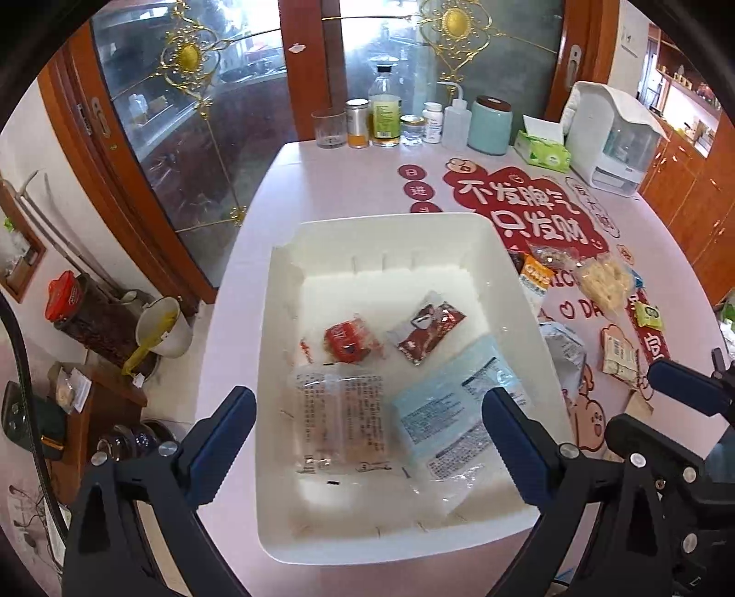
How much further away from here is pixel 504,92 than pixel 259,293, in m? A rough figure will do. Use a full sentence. The depth gap between pixel 259,293 and the farther pixel 504,92 is 0.15 metres.
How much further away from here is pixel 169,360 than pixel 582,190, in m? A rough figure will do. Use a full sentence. The depth gap between pixel 582,190 and the farther pixel 169,360 is 0.57 metres.
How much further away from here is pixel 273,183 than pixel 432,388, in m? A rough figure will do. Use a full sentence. The depth gap between pixel 432,388 and the farther pixel 273,183 is 0.25 metres.
